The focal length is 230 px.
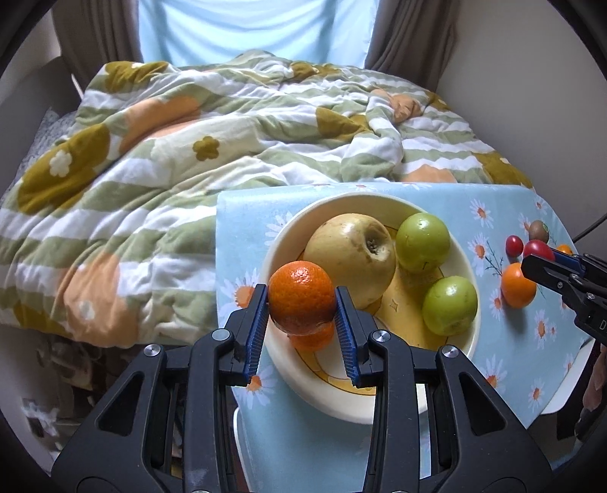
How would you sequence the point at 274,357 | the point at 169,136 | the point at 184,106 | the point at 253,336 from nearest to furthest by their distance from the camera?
the point at 253,336
the point at 274,357
the point at 169,136
the point at 184,106

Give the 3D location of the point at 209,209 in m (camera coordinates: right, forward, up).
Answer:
(-0.179, 0.429, 0.043)

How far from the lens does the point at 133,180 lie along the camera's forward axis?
1.413ft

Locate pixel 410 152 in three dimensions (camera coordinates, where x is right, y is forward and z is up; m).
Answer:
(0.335, 0.638, 0.246)

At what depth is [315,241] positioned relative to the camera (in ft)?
0.535

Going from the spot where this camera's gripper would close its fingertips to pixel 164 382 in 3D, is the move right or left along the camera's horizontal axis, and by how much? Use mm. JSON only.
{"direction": "left", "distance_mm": 45}

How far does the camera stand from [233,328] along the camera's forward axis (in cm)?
8.2

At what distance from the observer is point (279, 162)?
0.515 m

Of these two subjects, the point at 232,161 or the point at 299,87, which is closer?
the point at 232,161

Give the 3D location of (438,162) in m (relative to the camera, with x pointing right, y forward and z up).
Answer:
(0.404, 0.590, 0.205)

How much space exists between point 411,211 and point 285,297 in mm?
174

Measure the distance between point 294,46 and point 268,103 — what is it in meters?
0.775

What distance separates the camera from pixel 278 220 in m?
0.235

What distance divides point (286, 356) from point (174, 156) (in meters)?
0.514

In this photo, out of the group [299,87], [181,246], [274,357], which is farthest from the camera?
[299,87]

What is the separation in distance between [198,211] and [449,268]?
1.414 feet

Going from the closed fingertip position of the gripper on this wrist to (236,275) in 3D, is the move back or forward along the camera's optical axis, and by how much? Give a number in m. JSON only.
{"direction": "forward", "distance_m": 0.068}

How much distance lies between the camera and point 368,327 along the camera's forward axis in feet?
0.270

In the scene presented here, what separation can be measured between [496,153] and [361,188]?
76.0cm

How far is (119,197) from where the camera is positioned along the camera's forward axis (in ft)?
1.363

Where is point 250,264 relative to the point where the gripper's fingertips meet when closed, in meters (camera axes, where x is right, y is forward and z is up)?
(-0.046, 0.076, 0.005)

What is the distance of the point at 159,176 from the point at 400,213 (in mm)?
508

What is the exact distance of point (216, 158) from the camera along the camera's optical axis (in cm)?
51.5

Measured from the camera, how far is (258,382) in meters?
0.153

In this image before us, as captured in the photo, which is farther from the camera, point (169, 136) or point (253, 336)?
point (169, 136)

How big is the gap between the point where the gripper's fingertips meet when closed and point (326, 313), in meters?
0.033

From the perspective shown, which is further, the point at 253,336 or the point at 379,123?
the point at 379,123
